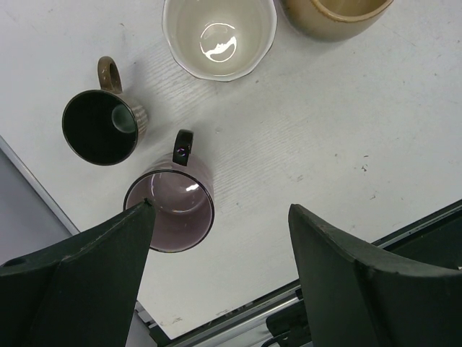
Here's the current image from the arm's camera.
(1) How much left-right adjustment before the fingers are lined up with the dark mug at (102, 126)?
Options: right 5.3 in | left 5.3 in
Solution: left 5.3 in
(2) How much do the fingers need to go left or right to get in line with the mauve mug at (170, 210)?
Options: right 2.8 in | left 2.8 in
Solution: left 2.8 in
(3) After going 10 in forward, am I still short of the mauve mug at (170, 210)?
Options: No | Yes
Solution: No
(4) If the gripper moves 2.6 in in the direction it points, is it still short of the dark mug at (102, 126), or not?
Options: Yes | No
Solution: Yes
